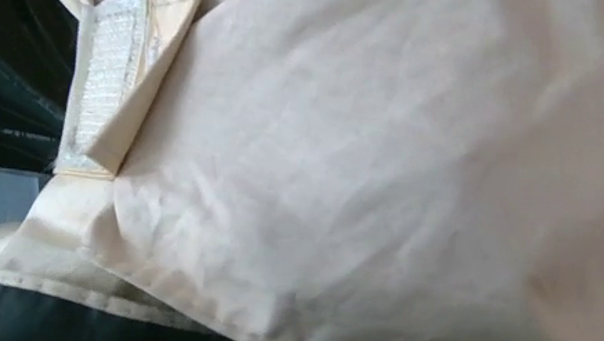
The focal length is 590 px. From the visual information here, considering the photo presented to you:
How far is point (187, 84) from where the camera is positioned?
0.097m

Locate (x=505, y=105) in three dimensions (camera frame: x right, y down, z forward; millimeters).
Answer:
(27, -9, 80)

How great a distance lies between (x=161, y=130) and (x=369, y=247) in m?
0.042

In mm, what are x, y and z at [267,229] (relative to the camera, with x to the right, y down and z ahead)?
(-5, 8, 83)

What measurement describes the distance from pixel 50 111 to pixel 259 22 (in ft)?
0.490

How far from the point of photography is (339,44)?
0.283ft

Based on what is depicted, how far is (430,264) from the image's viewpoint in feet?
0.245

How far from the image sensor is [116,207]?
9.4 centimetres

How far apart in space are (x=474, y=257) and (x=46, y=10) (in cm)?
18.9

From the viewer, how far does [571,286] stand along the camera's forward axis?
0.077 m

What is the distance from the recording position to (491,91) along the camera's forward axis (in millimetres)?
80

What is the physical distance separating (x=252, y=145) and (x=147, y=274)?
25mm

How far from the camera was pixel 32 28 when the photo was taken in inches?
8.11

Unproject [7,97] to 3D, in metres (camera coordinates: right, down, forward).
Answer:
(-0.108, -0.027, 0.218)

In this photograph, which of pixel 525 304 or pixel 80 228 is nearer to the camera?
pixel 525 304

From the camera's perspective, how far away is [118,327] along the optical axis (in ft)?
0.287

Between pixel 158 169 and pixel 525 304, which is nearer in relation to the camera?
pixel 525 304

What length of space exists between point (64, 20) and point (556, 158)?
19.3cm

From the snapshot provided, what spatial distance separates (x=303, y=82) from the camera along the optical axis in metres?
0.088
